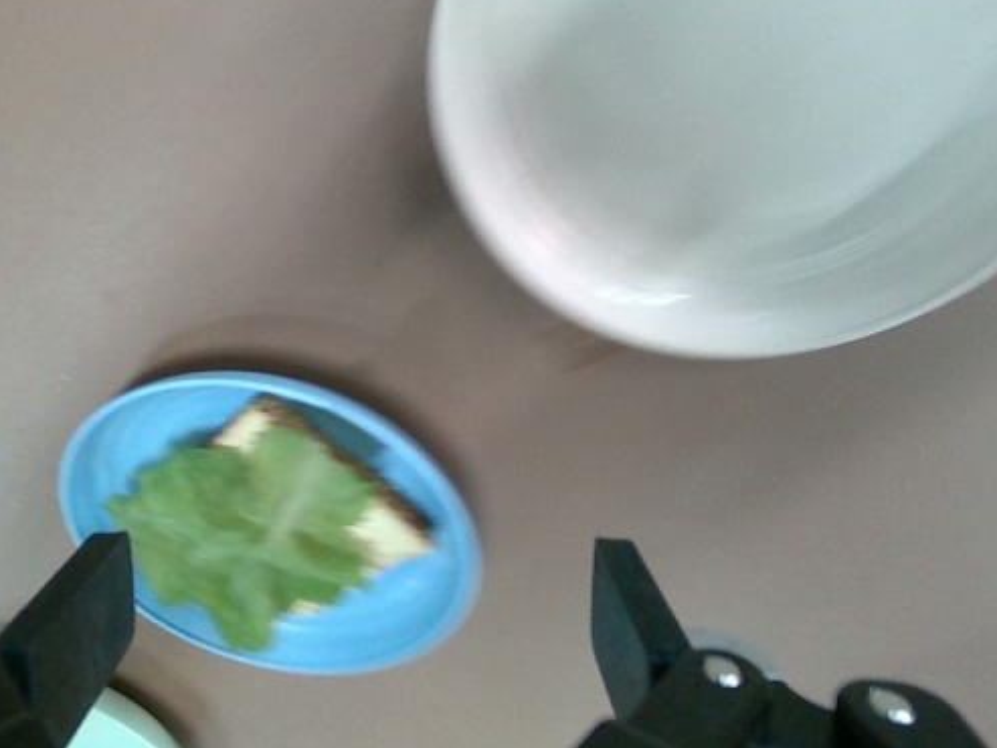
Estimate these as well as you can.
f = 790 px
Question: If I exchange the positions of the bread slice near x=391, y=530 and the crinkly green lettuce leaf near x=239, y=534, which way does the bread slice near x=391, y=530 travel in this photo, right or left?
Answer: left

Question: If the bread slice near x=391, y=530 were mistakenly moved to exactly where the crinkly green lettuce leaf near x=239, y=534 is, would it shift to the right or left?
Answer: left

